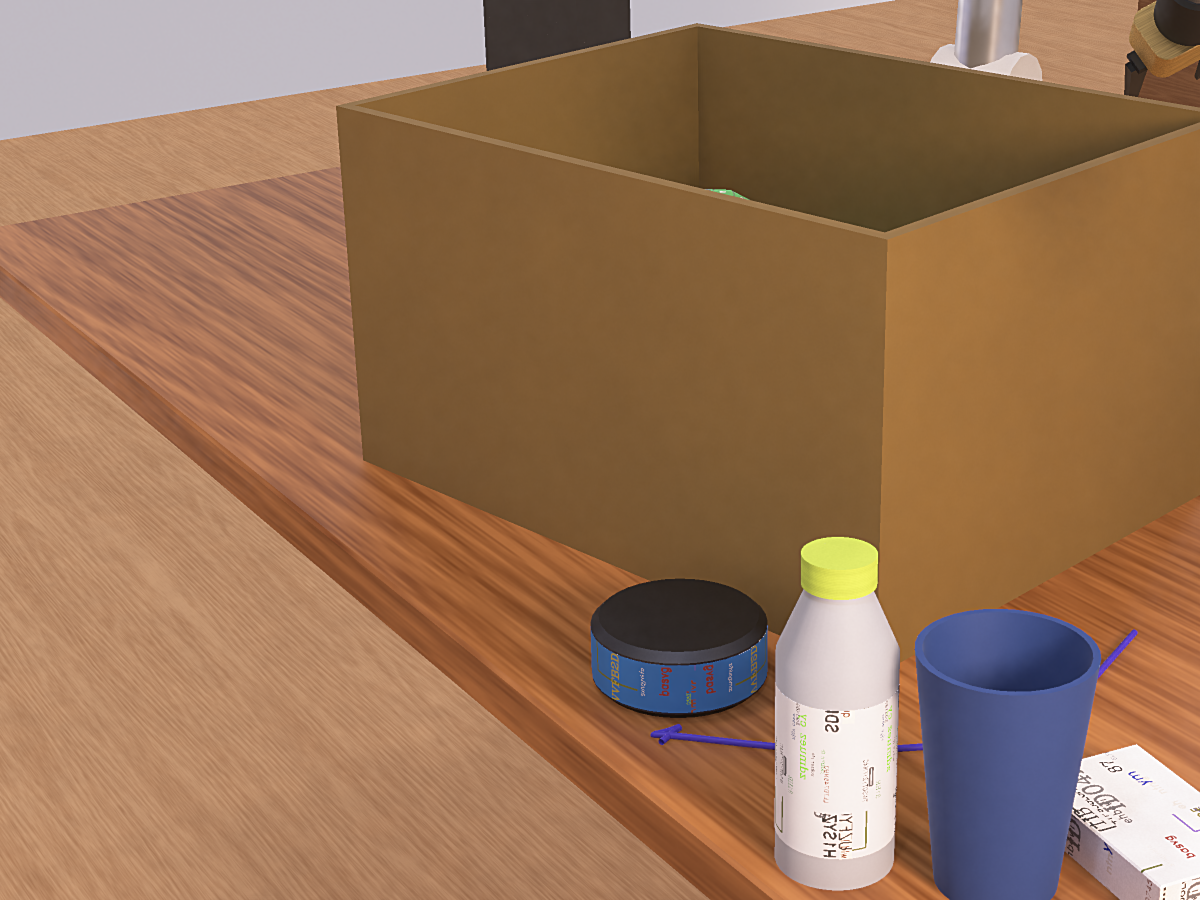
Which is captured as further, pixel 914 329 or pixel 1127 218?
pixel 1127 218

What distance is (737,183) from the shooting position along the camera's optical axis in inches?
55.09

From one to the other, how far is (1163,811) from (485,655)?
34.7cm

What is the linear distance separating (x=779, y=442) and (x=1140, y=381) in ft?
0.75

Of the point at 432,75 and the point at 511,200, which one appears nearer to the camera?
the point at 511,200

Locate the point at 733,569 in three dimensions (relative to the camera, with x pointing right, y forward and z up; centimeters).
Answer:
(6.8, 107.3, -6.1)

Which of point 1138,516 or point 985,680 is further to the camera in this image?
point 1138,516

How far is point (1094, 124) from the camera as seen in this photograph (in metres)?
1.19

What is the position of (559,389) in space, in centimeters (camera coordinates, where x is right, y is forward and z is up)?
(-2.2, 113.2, 3.3)

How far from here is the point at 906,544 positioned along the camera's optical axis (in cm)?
100.9

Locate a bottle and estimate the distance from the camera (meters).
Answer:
(836, 723), 0.827 meters

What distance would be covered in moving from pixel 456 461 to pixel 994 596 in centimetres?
32.5

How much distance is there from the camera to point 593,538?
3.766ft

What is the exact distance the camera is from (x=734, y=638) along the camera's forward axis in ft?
3.23

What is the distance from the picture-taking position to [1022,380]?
1.04 m

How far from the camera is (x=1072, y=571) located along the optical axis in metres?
1.12

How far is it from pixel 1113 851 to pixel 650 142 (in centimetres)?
67.2

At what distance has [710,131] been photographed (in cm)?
140.3
